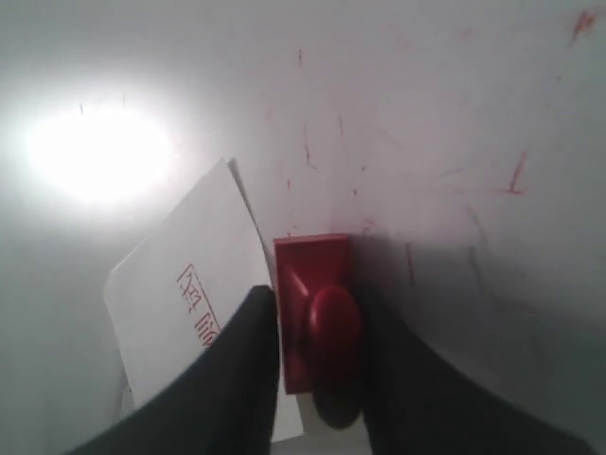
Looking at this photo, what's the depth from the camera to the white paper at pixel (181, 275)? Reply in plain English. The estimated depth of the white paper at pixel (181, 275) from the camera is 19.6 centimeters.
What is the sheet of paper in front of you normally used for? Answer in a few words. Writing or printing on.
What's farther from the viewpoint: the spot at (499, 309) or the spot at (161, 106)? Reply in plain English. Of the spot at (499, 309) and the spot at (161, 106), the camera is farther from the spot at (161, 106).
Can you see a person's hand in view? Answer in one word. No
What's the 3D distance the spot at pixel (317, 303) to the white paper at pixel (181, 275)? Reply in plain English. The Euclidean distance from the spot at pixel (317, 303) to the white paper at pixel (181, 275) measures 11.1 centimeters.
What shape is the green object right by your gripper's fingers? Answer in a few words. It's red, not green, and roughly rectangular.
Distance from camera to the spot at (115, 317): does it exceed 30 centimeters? No.
